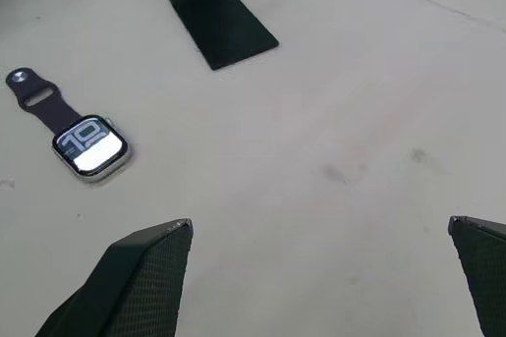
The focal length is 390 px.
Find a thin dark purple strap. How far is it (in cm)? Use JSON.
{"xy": [25, 83], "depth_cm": 26.5}
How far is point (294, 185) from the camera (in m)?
0.214
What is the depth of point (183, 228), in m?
0.098
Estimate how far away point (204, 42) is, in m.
0.286
